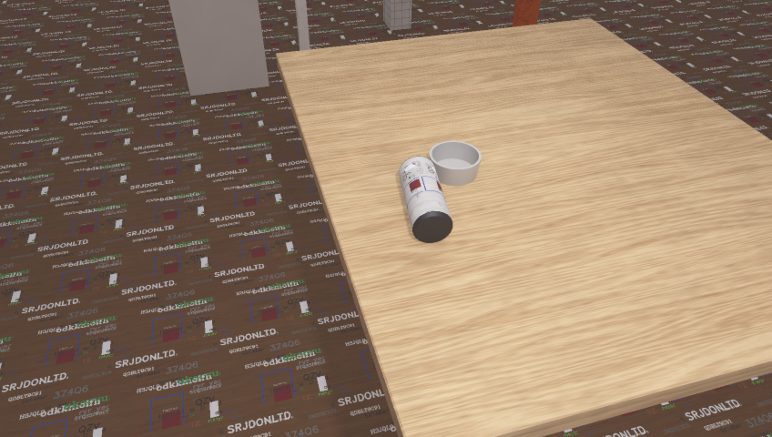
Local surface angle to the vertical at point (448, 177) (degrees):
6
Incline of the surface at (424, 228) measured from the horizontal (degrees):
90
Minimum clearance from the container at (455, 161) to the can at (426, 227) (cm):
0.8
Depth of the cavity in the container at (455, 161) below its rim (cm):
2.9
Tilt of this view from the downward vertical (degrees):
50
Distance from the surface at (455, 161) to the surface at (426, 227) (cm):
20.1
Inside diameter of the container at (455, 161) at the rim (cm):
7.0
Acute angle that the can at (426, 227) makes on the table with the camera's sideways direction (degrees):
83
